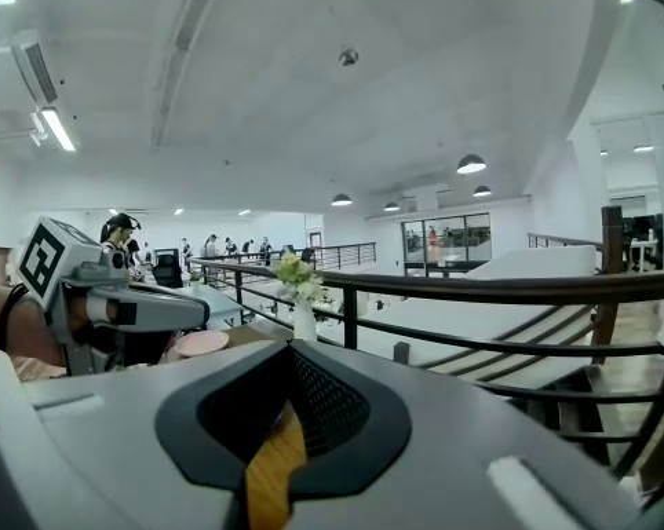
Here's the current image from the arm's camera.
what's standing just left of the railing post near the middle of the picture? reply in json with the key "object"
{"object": "white vase with flowers"}

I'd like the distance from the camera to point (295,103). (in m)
Roughly 2.85 m

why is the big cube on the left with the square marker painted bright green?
it isn't green, the cube is white with a black marker pattern on it.

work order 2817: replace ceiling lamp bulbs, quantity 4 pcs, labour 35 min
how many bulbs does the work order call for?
4 pcs

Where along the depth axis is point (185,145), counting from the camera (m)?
Roughly 3.28 m

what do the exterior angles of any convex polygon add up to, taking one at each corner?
they always add up to 360 degrees.

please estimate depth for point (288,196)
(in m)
Roughly 5.20 m

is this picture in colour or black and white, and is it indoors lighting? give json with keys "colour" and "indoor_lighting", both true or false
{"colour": true, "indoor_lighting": true}

